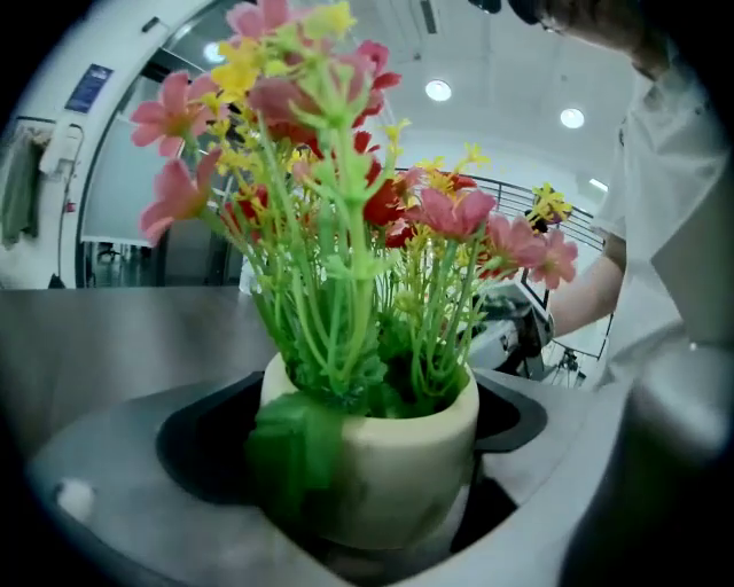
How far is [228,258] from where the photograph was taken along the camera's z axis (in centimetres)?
201.9

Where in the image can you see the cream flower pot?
(401, 453)

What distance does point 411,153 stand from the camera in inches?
153.03

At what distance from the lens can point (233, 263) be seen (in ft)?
6.89

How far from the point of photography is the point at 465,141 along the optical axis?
3.34 m
